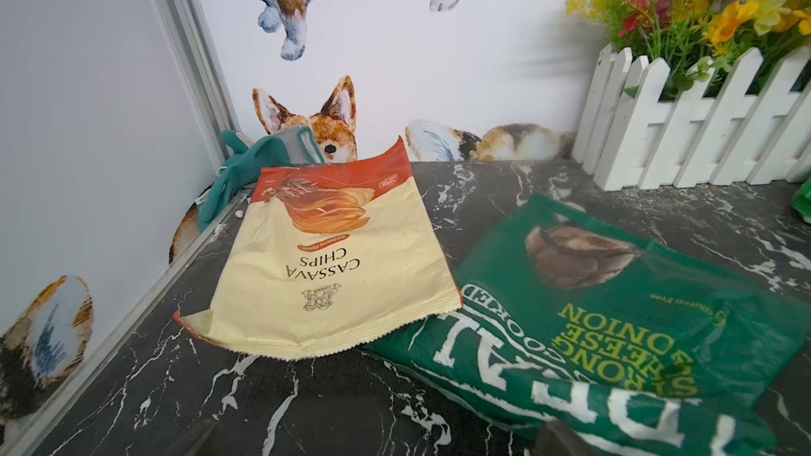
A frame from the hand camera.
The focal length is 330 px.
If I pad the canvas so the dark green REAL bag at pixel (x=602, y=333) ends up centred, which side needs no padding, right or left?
left

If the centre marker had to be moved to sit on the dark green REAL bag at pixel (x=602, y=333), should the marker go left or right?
right

